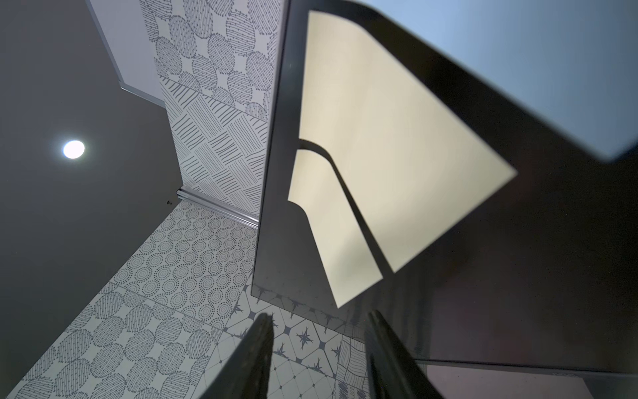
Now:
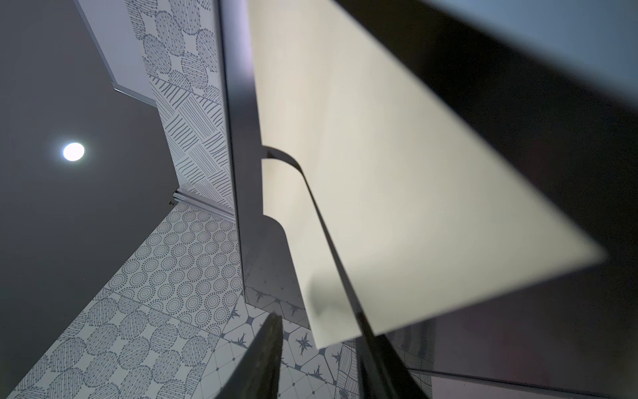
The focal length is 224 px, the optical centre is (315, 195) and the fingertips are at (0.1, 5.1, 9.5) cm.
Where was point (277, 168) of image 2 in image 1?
[308, 158]
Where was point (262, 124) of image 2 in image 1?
[302, 120]
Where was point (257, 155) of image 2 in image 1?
[292, 146]
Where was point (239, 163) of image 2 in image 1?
[276, 151]
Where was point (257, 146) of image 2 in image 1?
[293, 139]
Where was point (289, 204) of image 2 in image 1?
[314, 191]
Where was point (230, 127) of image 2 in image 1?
[275, 121]
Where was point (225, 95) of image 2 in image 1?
[275, 95]
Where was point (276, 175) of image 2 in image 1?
[306, 164]
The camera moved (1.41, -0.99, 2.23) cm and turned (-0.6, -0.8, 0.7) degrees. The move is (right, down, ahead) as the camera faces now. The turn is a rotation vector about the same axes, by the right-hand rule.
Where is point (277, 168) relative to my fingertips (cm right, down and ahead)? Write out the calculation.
Match in image 1: (308, 158)
Lens distortion: small
Corrected for the turn = (308, 158) rotated by (0.6, 0.8, -0.7) degrees = (311, 156)
Parallax in x = 311 − 277 = 34 px
Pixels from centre = 311 − 315 = -4 px
Depth = (focal length × move right − pixels from centre × move ahead) ÷ parallax = (224 × 1.41 − (-4) × 2.23) ÷ 34 = (315.84 − (-8.92)) ÷ 34 = 324.76 ÷ 34 = 9.6 cm
Right of the camera = (x − centre x) × depth ÷ focal length = (277 − 315) × 9.6 ÷ 224 = -1.6 cm
Down from the camera = (y − centre y) × depth ÷ focal length = (168 − 195) × 9.6 ÷ 224 = -1.2 cm
Offset = (right, down, depth) − fingertips = (-1.6, -1.2, 9.6) − (0.1, 5.1, 9.5) = (-1.7, -6.3, 0.1) cm
Between the fingers? no
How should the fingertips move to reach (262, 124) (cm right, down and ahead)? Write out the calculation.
Match in image 1: (302, 120)
Lens distortion: small
Corrected for the turn = (302, 120) rotated by (0.6, 0.8, -0.7) degrees = (304, 118)
Parallax in x = 304 − 262 = 42 px
Pixels from centre = 304 − 315 = -11 px
Depth = (focal length × move right − pixels from centre × move ahead) ÷ parallax = (224 × 1.41 − (-11) × 2.23) ÷ 42 = (315.84 − (-24.53)) ÷ 42 = 340.37 ÷ 42 = 8.1 cm
Right of the camera ≈ -1.9 cm
Down from the camera ≈ -2.4 cm
Offset = (right, down, depth) − fingertips = (-1.9, -2.4, 8.1) − (0.1, 5.1, 9.5) = (-2.0, -7.5, -1.4) cm
Between the fingers? no
